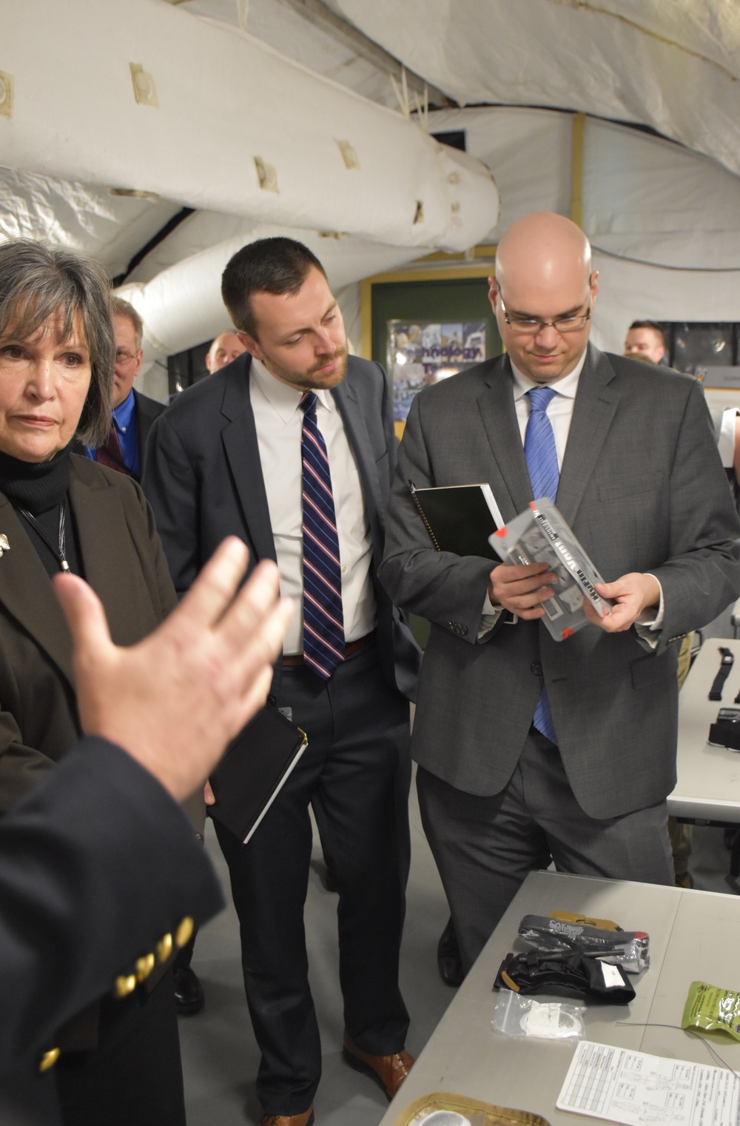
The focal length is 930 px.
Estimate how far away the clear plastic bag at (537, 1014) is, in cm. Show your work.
Endpoints: (494, 1010), (584, 1030)
Physical span ≈ 14.2 cm
Span in the image = sqrt((584 - 494)^2 + (1030 - 1010)^2) = 92 px
Depth = focal length * physical span / span in the image = 930 * 14.2 / 92 = 143.5 cm
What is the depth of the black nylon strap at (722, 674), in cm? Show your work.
Endpoints: (727, 647), (715, 701)
Physical span ≈ 19.0 cm
Span in the image = sqrt((727 - 715)^2 + (701 - 647)^2) = 55 px
Depth = focal length * physical span / span in the image = 930 * 19.0 / 55 = 321.3 cm
